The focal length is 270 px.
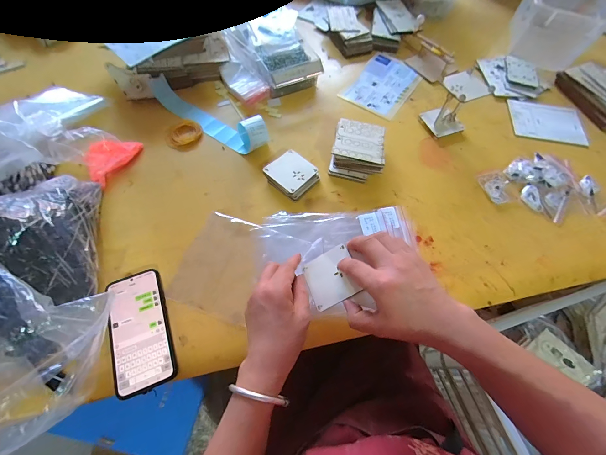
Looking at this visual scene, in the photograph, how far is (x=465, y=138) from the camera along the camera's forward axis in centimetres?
59.6

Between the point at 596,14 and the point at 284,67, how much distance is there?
32.22 inches

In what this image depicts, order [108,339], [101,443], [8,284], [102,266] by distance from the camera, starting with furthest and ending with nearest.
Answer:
[101,443]
[102,266]
[108,339]
[8,284]

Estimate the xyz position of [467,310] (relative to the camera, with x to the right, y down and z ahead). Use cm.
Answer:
(17.8, 9.0, 29.9)

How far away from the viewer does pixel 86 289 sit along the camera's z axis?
389mm

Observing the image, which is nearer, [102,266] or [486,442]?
[102,266]

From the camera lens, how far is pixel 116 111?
570 millimetres

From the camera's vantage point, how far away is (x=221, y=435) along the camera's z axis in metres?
0.287

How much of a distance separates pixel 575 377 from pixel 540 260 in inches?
16.88

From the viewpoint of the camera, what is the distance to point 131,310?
39.9cm

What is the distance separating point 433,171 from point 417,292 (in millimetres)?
339

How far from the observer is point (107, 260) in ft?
1.455

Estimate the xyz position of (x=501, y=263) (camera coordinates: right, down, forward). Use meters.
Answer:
(0.330, 0.060, 0.458)

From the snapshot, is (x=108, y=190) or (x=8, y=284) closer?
(x=8, y=284)

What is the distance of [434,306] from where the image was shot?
291 millimetres

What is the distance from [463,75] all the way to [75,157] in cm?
72.9

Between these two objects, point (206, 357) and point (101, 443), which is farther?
point (101, 443)

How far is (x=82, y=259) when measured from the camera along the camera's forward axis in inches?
15.14

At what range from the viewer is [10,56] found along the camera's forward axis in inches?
25.61

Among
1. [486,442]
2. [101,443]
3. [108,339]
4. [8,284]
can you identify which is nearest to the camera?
[8,284]

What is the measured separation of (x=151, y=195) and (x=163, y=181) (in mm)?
36

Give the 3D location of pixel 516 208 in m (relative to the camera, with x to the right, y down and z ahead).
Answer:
(0.394, -0.035, 0.508)

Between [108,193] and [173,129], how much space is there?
180 millimetres
